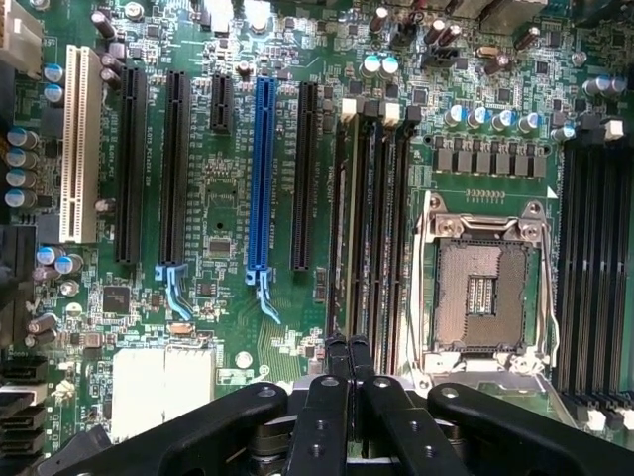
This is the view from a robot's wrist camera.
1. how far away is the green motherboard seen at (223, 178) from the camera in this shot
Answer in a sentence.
Relative to the camera, the green motherboard seen at (223, 178) sits at a depth of 19.0 centimeters.
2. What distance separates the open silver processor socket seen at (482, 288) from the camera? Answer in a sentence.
The distance from the camera to the open silver processor socket seen at (482, 288) is 20.4 centimeters.
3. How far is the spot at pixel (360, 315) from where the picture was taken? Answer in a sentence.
The camera is separated from the spot at pixel (360, 315) by 19.6 centimeters.
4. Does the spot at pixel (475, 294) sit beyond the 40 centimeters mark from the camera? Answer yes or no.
no
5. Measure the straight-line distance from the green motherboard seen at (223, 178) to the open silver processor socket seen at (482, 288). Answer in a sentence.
From the green motherboard seen at (223, 178) to the open silver processor socket seen at (482, 288) it is 14.4 centimeters.
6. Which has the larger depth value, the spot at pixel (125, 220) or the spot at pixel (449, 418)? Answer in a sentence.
Between the spot at pixel (125, 220) and the spot at pixel (449, 418), the one lying at greater depth is the spot at pixel (125, 220).
